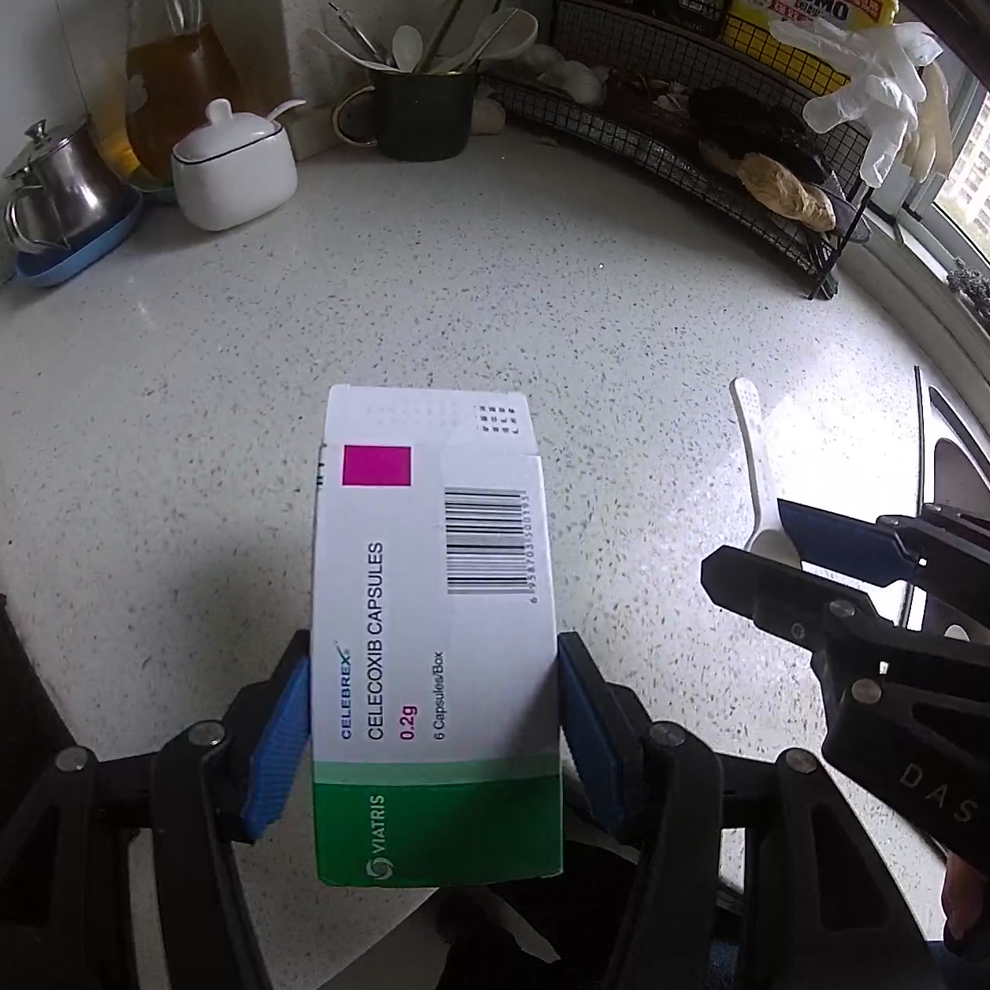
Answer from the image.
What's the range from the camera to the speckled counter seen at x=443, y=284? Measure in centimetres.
26.4 cm from the camera.
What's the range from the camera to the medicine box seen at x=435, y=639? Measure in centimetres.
10.1 cm from the camera.
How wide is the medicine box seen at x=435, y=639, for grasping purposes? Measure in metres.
Best guess: 0.054 m.
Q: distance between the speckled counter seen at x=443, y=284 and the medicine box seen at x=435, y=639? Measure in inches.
Around 9.1 in.
